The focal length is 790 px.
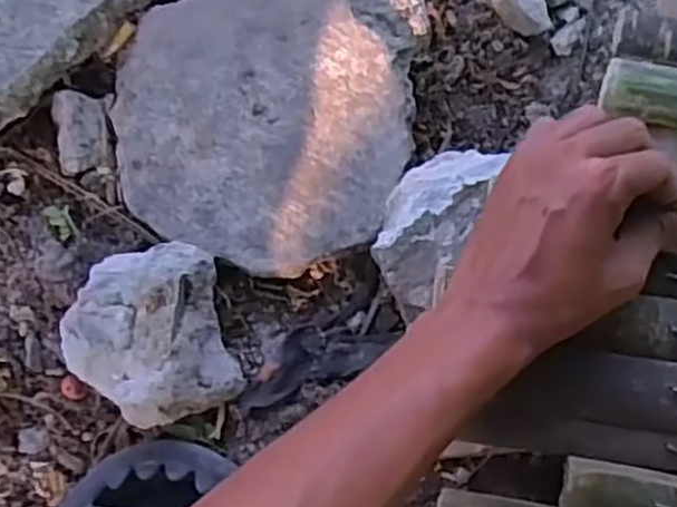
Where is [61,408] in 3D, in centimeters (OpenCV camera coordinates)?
(-17.3, 9.7, 50.4)

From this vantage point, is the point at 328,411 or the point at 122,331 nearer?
the point at 328,411

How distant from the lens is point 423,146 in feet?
1.679

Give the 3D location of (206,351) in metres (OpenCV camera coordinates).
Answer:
(-0.079, 0.059, 0.482)

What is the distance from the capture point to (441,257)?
440 millimetres

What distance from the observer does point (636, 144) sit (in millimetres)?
392

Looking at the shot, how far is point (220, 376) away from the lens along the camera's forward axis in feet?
1.577

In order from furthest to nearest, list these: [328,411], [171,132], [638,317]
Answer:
1. [171,132]
2. [638,317]
3. [328,411]

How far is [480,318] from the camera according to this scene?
0.372 m

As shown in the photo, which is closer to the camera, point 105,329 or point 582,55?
point 105,329

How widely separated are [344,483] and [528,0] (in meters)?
0.358

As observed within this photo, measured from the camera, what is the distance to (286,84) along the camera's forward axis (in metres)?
0.505

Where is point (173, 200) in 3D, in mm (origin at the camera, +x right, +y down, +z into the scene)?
(-104, -34, 505)

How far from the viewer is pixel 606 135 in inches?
15.07

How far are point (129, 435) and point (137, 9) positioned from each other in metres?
0.279

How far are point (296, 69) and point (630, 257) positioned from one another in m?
0.239

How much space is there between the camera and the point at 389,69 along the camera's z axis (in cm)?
49.7

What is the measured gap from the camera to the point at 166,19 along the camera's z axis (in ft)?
1.745

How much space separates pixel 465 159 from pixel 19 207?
28.4cm

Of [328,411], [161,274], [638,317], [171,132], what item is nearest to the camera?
[328,411]

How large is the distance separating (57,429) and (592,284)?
33.8 centimetres

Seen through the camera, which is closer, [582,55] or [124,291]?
[124,291]

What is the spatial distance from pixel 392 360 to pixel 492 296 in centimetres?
5.9
